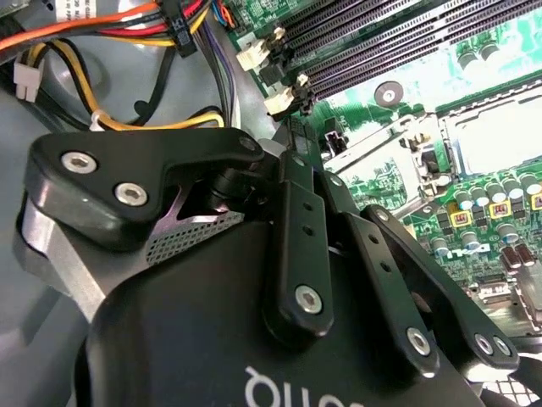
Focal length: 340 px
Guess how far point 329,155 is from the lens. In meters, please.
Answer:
approx. 0.160m
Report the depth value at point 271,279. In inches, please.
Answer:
approx. 2.8in
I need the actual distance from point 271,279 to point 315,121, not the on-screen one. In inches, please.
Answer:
approx. 4.2in
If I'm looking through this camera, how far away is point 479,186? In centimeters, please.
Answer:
approx. 17.4cm
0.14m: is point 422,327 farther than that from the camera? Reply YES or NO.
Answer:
NO
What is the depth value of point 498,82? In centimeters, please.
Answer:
approx. 13.6cm
